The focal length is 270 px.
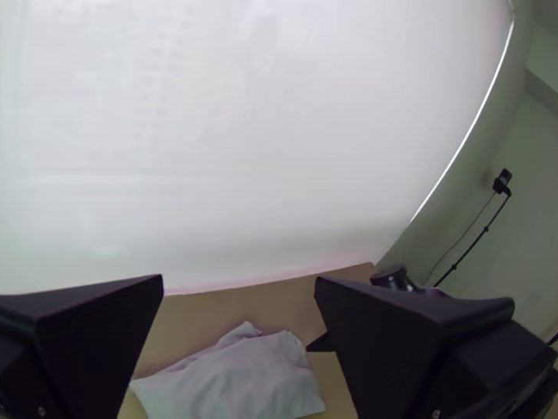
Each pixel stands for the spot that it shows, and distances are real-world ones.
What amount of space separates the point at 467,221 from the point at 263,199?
1.73 meters

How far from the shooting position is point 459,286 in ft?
5.30

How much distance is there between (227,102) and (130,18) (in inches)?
6.90

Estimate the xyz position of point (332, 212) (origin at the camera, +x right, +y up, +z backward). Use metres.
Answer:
(0.135, -0.007, -0.665)

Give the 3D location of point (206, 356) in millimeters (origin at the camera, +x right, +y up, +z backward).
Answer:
(-125, -271, -425)

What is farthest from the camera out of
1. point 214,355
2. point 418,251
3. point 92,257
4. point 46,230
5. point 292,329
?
point 418,251

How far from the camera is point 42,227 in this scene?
292 mm

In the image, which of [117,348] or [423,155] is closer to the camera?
[117,348]

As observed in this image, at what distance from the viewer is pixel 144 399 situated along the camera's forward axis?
1.030 feet

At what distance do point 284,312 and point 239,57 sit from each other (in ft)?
1.76

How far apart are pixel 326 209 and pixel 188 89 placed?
436 mm

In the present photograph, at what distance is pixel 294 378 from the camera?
0.47 metres

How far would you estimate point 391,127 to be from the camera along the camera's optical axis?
56.6cm

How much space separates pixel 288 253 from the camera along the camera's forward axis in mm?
689

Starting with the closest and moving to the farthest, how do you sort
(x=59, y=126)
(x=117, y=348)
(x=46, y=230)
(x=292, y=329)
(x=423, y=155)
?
(x=117, y=348) → (x=59, y=126) → (x=46, y=230) → (x=292, y=329) → (x=423, y=155)

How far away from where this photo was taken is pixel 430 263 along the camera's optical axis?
1.77m

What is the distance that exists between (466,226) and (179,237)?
1874mm

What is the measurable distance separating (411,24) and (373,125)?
0.787ft

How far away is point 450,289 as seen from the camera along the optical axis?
5.494 ft

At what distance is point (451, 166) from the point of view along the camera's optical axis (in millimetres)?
911

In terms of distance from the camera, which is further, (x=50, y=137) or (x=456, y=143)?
(x=456, y=143)

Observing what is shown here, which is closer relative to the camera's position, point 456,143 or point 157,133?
point 157,133

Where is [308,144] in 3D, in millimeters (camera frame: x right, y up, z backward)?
(54, 116, -473)
